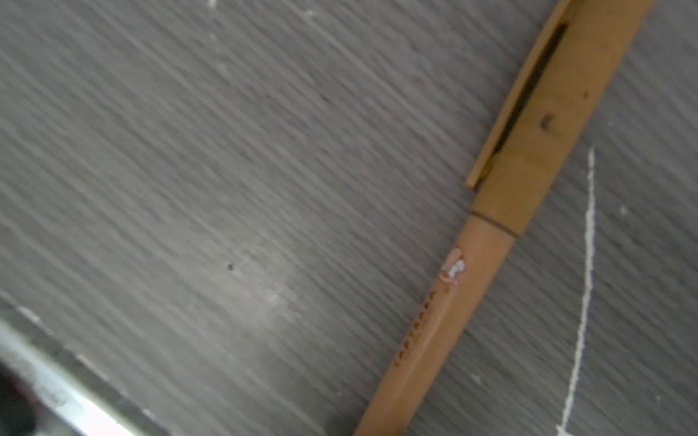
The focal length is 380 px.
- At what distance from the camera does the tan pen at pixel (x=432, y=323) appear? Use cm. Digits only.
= 8.6
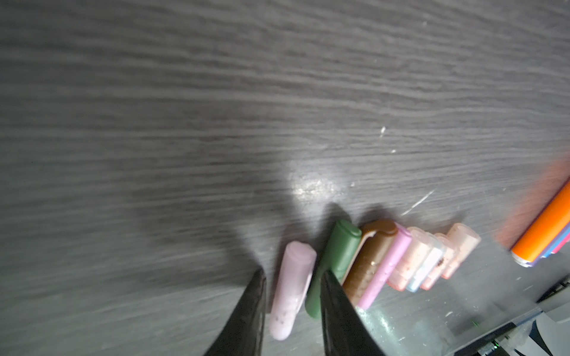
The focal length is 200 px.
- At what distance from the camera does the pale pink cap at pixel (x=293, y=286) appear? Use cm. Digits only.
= 9.2
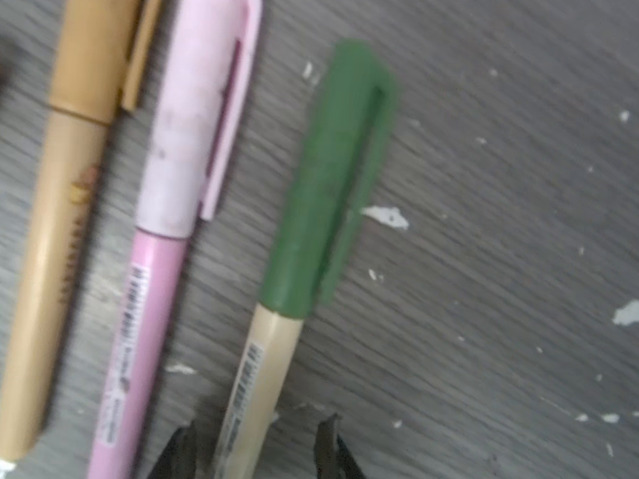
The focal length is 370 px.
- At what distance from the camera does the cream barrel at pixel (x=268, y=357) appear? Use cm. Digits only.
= 8.7
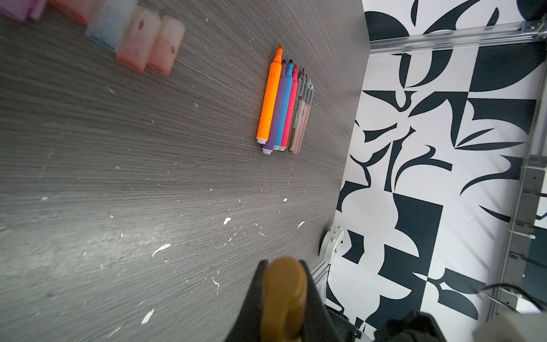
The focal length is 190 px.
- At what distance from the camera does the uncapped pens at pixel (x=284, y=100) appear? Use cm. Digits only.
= 27.2
